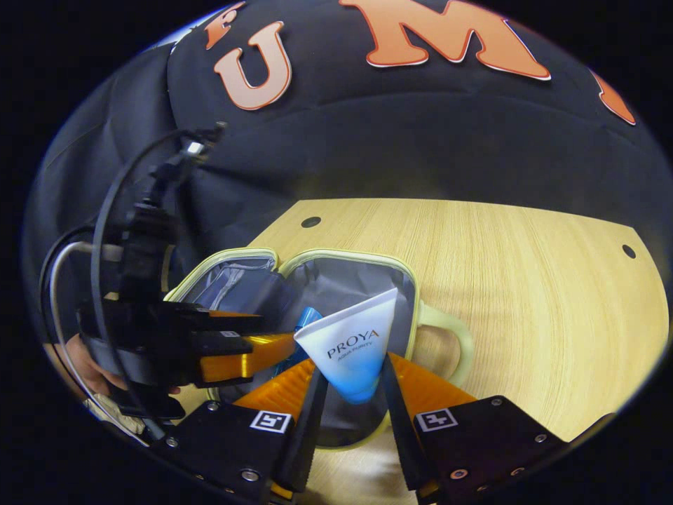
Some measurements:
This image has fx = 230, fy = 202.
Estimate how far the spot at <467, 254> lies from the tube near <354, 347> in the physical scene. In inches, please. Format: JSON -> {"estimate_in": 12.9}
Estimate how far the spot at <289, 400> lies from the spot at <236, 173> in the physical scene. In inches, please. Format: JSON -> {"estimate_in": 28.3}
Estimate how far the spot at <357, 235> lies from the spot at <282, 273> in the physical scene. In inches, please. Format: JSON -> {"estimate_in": 8.0}
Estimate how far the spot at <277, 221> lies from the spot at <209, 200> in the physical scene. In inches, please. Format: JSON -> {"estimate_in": 13.2}
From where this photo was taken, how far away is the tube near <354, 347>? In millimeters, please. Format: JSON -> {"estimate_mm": 111}
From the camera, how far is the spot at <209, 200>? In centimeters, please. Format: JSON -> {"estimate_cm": 71.3}
